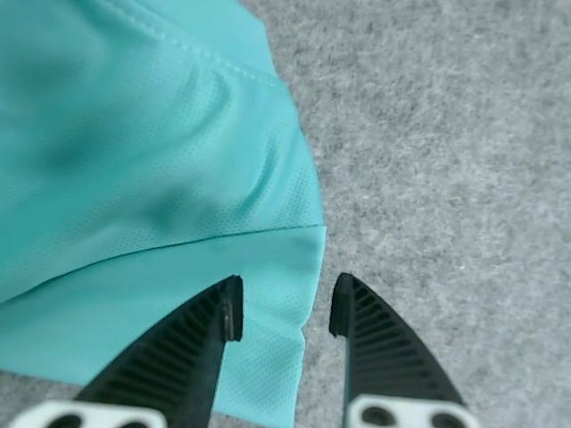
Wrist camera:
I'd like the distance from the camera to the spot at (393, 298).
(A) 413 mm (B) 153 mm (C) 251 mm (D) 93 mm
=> B
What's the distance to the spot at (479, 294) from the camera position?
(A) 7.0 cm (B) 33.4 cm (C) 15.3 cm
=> C
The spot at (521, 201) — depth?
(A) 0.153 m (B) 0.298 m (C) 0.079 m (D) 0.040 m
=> A
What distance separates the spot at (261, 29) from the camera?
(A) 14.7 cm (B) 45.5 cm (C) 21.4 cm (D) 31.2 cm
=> A
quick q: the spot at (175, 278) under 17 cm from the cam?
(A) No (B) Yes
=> B
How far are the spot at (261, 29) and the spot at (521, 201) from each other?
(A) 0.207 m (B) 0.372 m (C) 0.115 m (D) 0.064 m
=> C
